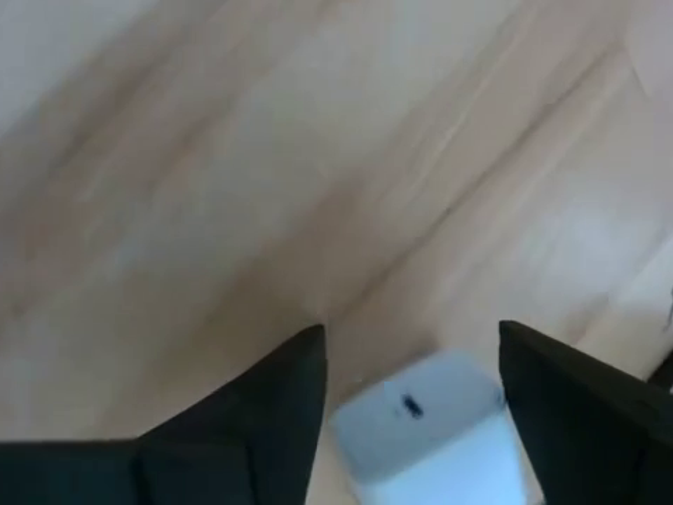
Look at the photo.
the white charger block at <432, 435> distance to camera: 4 inches
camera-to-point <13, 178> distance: 3 inches
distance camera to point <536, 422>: 3 inches
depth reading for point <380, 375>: 4 inches
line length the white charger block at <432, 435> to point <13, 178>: 3 inches
